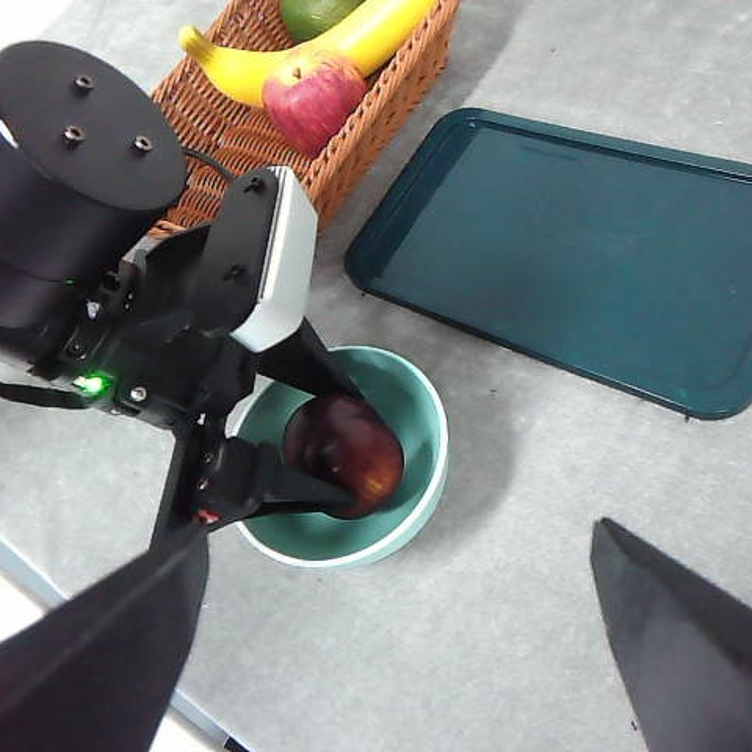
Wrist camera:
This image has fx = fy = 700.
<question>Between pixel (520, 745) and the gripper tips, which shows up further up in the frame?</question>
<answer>The gripper tips.</answer>
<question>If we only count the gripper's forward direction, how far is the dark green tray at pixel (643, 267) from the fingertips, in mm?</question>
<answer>304 mm.</answer>
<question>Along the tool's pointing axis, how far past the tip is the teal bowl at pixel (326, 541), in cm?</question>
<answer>19.5 cm.</answer>
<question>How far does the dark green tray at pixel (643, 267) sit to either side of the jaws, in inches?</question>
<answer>Right: 5.6 in.</answer>
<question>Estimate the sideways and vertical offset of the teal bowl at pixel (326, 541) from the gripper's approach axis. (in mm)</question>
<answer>Left: 37 mm, down: 134 mm.</answer>
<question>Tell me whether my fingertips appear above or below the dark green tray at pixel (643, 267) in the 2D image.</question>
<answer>Below.</answer>
